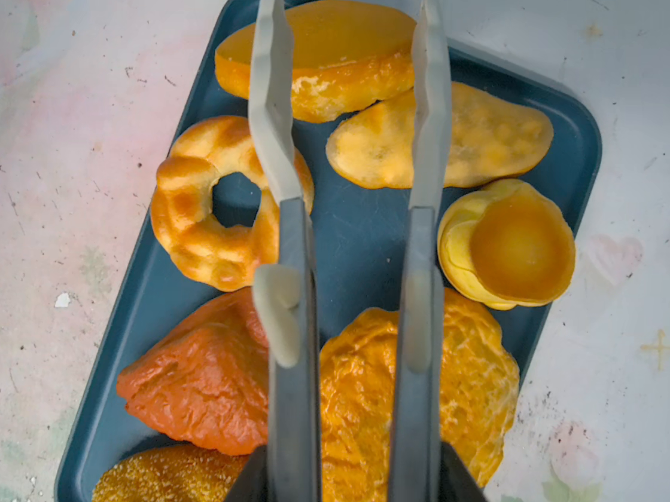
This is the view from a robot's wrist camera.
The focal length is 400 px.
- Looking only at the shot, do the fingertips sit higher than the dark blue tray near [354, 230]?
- no
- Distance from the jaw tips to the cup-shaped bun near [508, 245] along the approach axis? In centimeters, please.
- 13 centimeters
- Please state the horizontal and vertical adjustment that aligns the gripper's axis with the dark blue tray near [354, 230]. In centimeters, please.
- right by 1 centimeter; down by 3 centimeters
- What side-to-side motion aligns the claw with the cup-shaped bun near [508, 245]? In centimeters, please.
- right by 9 centimeters
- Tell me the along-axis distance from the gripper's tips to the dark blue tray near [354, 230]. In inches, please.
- 7 inches
